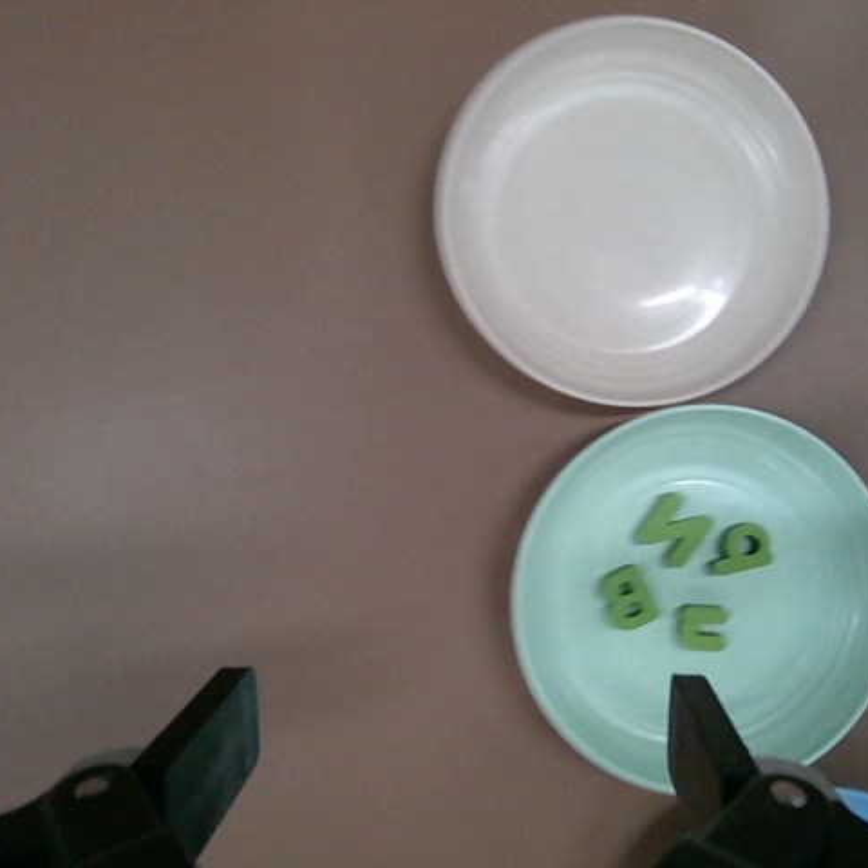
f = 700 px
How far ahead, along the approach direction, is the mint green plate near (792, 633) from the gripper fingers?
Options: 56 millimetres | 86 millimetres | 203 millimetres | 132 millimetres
203 millimetres

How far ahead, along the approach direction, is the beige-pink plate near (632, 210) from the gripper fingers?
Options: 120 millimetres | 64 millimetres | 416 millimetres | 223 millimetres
223 millimetres

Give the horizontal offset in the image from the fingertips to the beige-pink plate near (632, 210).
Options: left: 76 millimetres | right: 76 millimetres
right: 76 millimetres

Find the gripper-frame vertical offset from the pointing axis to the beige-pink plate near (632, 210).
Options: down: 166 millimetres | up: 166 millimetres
up: 166 millimetres

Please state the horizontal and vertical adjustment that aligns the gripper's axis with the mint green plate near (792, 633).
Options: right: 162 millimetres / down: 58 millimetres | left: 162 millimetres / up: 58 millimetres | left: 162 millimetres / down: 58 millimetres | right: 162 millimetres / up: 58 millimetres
right: 162 millimetres / down: 58 millimetres

